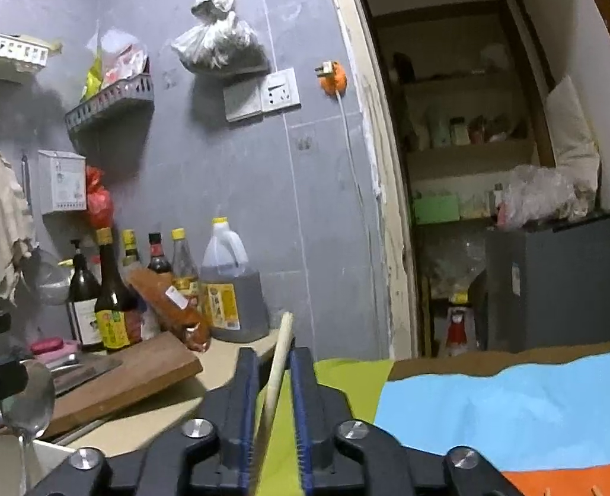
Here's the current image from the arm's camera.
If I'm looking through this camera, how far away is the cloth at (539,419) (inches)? 10.4
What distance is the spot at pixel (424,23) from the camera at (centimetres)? 174.6
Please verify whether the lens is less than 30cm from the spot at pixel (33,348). nope
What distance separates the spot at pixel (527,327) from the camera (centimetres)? 91.6
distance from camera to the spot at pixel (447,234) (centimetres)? 180.3
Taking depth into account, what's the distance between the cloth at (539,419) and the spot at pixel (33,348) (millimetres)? 914
